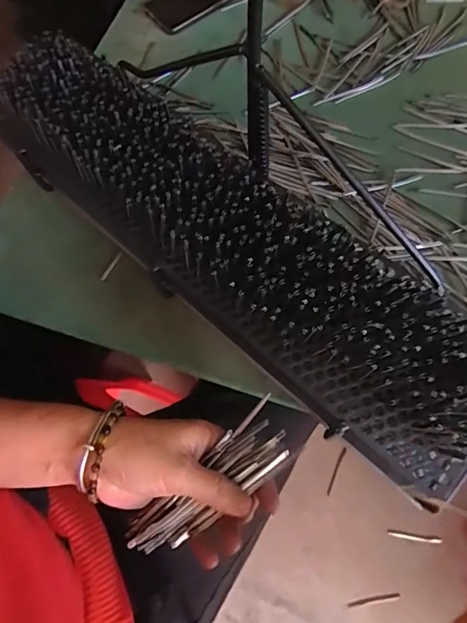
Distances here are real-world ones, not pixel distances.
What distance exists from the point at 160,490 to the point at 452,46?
661 millimetres

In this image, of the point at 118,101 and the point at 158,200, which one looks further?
the point at 118,101

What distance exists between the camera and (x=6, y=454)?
31.7 cm

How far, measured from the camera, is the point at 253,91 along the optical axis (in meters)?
0.318

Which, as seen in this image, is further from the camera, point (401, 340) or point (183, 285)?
point (183, 285)

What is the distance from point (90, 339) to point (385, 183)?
0.388 metres

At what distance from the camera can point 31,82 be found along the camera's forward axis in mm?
422

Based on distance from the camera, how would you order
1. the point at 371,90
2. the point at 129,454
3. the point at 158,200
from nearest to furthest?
1. the point at 129,454
2. the point at 158,200
3. the point at 371,90

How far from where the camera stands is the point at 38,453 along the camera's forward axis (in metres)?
0.314

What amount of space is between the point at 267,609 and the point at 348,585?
17.1 centimetres

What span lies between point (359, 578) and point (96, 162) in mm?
949

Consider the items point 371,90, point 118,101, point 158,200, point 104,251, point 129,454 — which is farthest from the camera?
point 371,90

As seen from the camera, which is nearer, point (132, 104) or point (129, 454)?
point (129, 454)

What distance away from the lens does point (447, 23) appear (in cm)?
56.0

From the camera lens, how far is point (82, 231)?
487 mm

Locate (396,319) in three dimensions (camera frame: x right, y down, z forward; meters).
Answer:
(0.127, 0.004, 0.327)

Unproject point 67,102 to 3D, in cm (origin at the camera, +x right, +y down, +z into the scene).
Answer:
(-16.7, -21.2, 41.1)

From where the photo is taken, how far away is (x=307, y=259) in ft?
1.134

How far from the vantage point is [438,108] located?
51.9 centimetres

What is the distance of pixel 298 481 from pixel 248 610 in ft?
0.857

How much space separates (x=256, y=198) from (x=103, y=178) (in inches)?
5.73

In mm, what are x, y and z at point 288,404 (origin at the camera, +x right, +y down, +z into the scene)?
(56, 90, 439)

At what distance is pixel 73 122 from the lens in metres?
0.401
